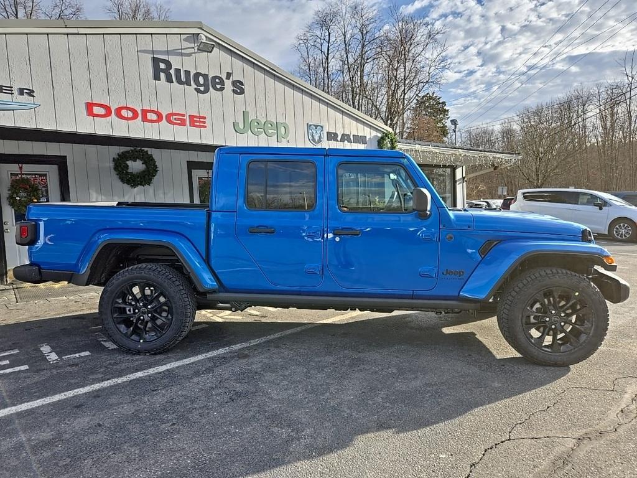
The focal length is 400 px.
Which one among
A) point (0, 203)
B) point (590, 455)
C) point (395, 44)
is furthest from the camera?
point (395, 44)

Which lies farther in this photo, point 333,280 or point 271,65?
point 271,65

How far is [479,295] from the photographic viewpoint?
139 inches

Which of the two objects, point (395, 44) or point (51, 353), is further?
point (395, 44)

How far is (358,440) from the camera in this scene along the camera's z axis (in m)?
2.47

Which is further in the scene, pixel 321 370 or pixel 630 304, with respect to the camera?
pixel 630 304

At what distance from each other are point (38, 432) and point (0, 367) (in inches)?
60.8

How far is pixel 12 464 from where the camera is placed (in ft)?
7.39

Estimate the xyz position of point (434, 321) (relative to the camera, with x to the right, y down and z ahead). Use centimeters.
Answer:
(142, 101, 495)

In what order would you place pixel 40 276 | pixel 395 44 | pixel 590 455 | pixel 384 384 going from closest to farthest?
pixel 590 455 → pixel 384 384 → pixel 40 276 → pixel 395 44

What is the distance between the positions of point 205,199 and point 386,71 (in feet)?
78.4

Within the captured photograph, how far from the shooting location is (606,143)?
3328 centimetres

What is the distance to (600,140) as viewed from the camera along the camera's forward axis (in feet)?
111

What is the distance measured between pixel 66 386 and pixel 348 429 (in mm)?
2317

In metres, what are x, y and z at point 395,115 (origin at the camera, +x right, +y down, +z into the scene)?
(5.76, -9.26, 30.20)

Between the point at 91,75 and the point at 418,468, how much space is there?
6907mm

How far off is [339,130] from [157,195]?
4.64 m

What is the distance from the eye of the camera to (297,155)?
3.78m

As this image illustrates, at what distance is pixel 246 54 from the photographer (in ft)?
26.6

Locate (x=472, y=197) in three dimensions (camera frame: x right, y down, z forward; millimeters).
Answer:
(16877, -4534, 44156)

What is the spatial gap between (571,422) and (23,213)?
902 centimetres

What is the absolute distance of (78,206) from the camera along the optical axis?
3836 millimetres

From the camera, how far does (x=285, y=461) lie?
89.7 inches
